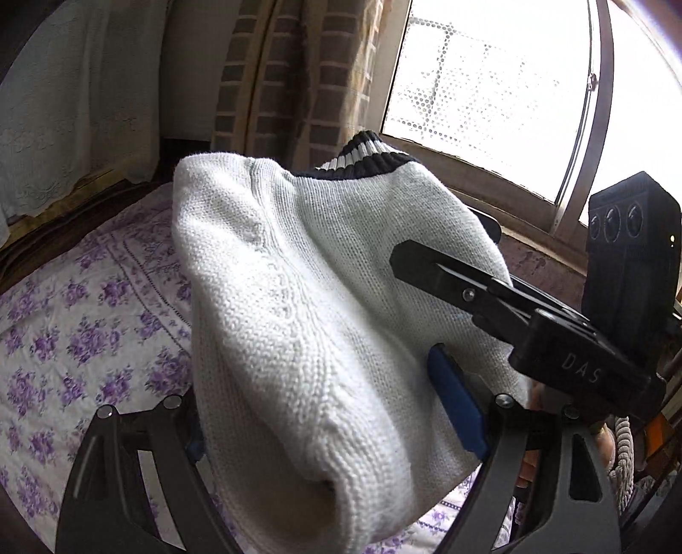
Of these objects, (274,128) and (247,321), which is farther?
(274,128)

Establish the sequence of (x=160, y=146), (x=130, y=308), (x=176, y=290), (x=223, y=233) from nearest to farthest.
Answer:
(x=223, y=233) < (x=130, y=308) < (x=176, y=290) < (x=160, y=146)

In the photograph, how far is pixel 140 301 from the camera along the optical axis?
31.2 centimetres

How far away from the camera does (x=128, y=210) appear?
377mm

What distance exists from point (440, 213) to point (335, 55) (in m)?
0.301

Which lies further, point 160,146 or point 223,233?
point 160,146

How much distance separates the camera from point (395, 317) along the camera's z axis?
0.113 meters

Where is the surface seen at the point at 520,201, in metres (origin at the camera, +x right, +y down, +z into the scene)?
(0.435, -0.186, 0.494)

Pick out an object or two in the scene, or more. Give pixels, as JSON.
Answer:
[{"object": "folded white knit sweater", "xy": [307, 307]}, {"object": "purple-flowered bed", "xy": [76, 333]}, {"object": "bright window", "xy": [490, 98]}]

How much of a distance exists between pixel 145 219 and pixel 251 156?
0.777 feet

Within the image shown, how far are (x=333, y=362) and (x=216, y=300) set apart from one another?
40mm

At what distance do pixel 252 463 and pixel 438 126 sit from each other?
0.716 metres

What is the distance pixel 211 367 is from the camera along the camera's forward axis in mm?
74

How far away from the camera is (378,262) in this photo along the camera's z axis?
120 millimetres

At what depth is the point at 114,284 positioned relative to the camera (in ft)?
0.972

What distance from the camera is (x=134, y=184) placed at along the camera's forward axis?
0.469m

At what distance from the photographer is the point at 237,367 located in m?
0.067

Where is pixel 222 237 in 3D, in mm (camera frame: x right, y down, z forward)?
(-43, -16, 91)
